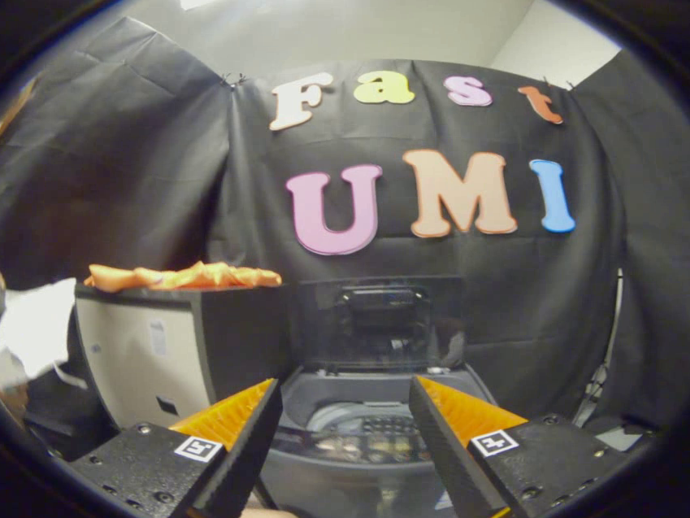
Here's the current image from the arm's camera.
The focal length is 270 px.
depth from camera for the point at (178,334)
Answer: ~26.3 cm
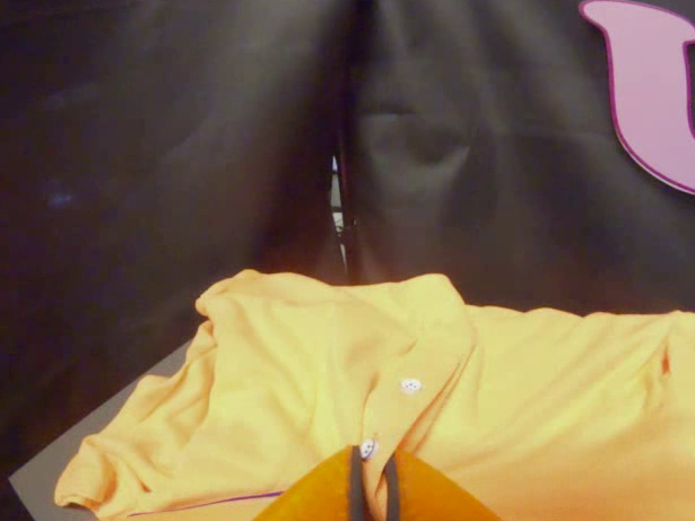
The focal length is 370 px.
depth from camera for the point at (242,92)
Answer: ~30.1 cm
